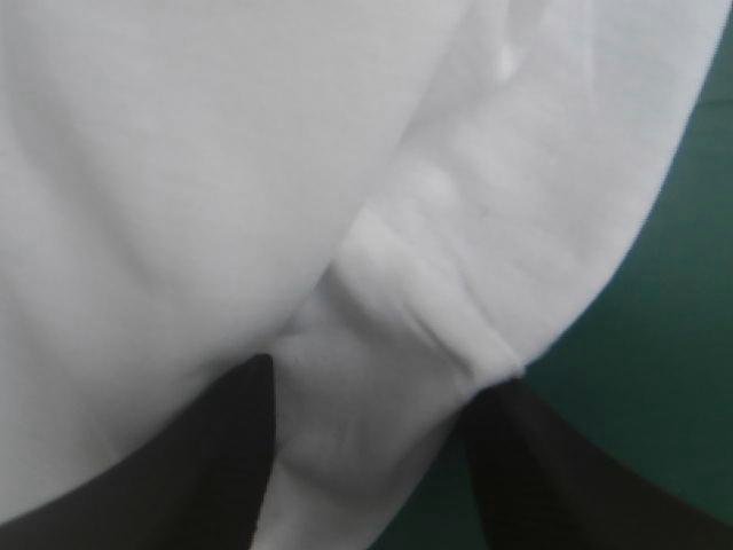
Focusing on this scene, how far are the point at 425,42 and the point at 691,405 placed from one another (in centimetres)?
8.7

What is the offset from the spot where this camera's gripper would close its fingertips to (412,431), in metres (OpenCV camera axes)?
(0.008, 0.005, -0.008)

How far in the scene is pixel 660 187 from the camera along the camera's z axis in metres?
0.099

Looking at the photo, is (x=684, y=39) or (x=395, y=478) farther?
(x=395, y=478)

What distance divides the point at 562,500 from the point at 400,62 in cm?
6.8

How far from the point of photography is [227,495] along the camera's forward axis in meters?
0.087

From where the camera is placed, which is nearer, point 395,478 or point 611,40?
point 611,40

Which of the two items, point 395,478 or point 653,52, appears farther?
point 395,478

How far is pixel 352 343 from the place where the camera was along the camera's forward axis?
0.362ft

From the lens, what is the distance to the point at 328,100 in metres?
0.094

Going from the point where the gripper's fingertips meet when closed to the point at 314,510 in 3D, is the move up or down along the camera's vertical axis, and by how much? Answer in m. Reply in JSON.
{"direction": "down", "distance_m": 0.024}

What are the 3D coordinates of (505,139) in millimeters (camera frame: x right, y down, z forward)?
(24, -19, 97)

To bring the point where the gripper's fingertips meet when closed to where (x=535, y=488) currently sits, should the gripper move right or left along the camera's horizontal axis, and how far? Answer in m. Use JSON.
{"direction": "right", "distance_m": 0.023}

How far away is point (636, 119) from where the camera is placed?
0.312 ft

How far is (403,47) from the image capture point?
0.091m

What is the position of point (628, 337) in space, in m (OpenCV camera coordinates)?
(0.050, 0.017, 0.109)

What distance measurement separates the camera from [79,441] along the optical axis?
0.117 metres

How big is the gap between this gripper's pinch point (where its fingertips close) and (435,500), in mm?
26

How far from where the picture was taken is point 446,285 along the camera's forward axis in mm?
104

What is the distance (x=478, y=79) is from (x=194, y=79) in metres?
0.047

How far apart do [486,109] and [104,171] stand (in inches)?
2.59

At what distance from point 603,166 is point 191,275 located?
0.246 feet

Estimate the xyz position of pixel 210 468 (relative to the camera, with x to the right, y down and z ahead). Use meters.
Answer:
(-0.021, 0.030, 0.078)

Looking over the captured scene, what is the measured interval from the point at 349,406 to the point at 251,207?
4.5cm

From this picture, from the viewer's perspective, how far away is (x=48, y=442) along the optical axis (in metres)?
0.117
